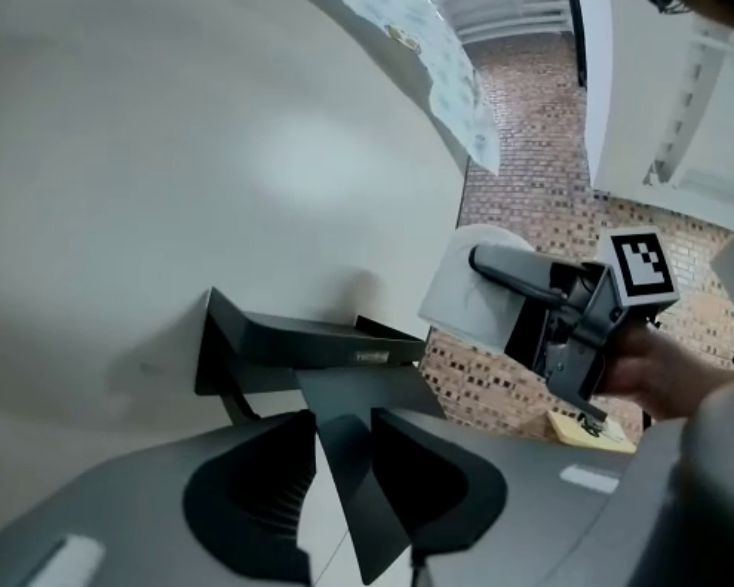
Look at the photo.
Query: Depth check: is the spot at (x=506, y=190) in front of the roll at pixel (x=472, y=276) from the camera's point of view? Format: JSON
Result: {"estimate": false}
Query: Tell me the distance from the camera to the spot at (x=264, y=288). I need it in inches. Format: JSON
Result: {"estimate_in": 7.6}
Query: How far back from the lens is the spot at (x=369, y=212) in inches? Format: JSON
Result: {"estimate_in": 10.7}
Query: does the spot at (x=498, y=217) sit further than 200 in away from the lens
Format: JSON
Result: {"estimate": false}
